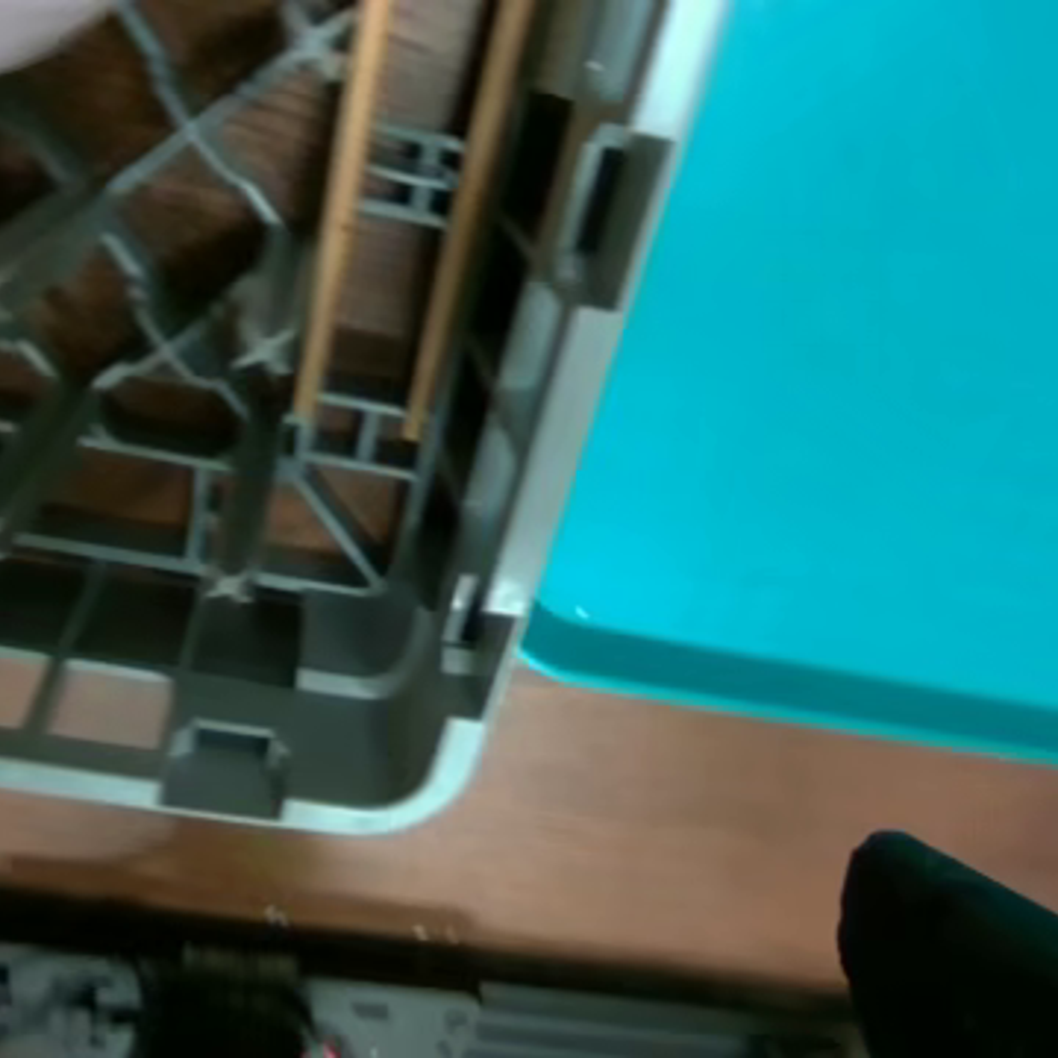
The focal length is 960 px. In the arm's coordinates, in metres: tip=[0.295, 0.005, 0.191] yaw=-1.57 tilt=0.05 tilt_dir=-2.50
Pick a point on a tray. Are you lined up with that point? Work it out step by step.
Tray: pixel (947, 527)
Where the gripper would land: (371, 321)
Gap right in the picture ≈ 0.185 m
Gap up in the picture ≈ -0.067 m
Picture right, in the arm's axes = (cos(yaw), sin(yaw)) = (cos(-1.57), sin(-1.57)) = (0.001, -1.000)
Picture up, in the arm's axes = (-sin(yaw), cos(yaw)) = (1.000, 0.001)
Move = gap right · picture right + gap up · picture up = 0.185 · (0.001, -1.000) + (-0.067) · (1.000, 0.001) = (-0.067, -0.185) m
New position = tip + move = (0.295, 0.005) + (-0.067, -0.185) = (0.228, -0.180) m
Length of the move = √((-0.067)² + (-0.185)²) = 0.197 m
Lined up (within 0.02 m)? 0.197 ≥ 0.02, so no
